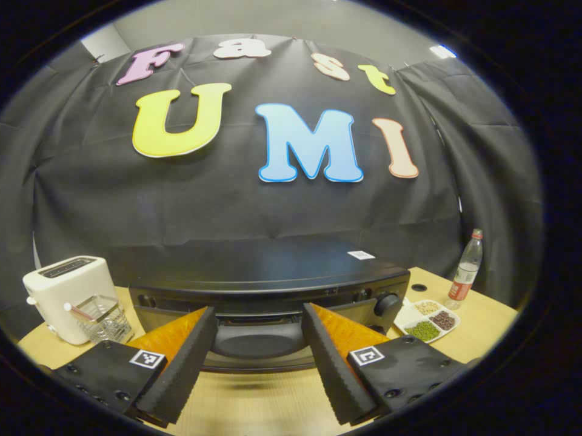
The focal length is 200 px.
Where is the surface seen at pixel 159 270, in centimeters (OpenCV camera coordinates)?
(-17.5, 8.2, 21.0)

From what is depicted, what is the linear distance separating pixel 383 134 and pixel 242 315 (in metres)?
0.86

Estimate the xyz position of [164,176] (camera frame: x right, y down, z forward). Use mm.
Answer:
(-357, -141, 459)

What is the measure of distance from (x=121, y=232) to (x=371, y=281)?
64.1 centimetres

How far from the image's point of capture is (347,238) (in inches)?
24.87

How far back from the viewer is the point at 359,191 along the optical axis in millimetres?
643

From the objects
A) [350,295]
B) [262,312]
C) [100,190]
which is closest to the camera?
[262,312]

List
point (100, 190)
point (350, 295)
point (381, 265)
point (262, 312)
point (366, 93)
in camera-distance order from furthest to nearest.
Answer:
point (366, 93)
point (100, 190)
point (381, 265)
point (350, 295)
point (262, 312)

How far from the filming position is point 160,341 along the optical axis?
71 millimetres

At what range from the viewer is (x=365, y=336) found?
92mm

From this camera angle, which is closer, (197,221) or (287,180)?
(197,221)

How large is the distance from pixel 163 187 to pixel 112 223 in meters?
0.22

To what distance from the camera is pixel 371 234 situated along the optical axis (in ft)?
2.14

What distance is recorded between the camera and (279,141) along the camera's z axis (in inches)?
22.33

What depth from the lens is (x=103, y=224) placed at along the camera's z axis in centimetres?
39.1

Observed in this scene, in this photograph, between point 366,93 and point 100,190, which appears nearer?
point 100,190

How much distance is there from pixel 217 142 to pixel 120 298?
0.62 m

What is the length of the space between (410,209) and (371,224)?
0.23 meters

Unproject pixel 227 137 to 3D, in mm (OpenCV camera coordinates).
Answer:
(-181, -279, 518)

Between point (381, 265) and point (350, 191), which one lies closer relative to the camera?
point (381, 265)

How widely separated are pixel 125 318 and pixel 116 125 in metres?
0.70

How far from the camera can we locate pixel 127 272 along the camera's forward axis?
16.78 inches

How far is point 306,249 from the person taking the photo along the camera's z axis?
0.35m
